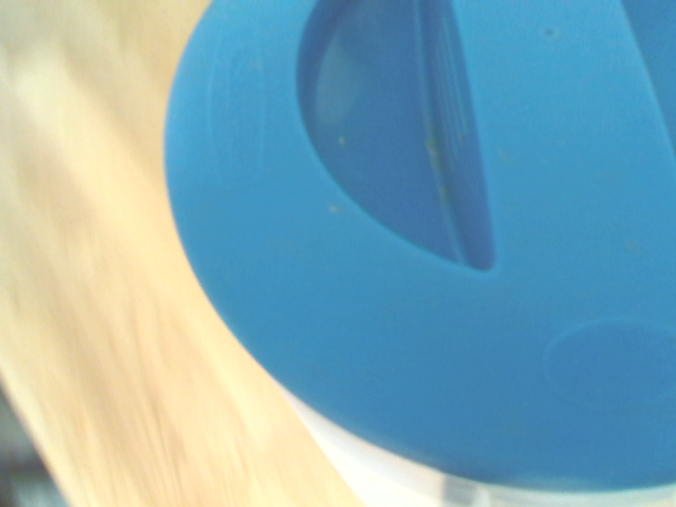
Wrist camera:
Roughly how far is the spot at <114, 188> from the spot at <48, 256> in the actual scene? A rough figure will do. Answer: They're about 81 millimetres apart.
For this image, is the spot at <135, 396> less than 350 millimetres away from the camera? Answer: no
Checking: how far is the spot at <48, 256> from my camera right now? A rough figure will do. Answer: Approximately 562 millimetres.
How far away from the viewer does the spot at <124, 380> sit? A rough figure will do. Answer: The spot at <124, 380> sits about 533 millimetres away.
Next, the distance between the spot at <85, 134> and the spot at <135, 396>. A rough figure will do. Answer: 242 millimetres
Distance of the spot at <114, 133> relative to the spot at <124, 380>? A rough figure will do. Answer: roughly 222 millimetres
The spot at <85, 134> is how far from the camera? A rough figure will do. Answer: It's 588 millimetres away.
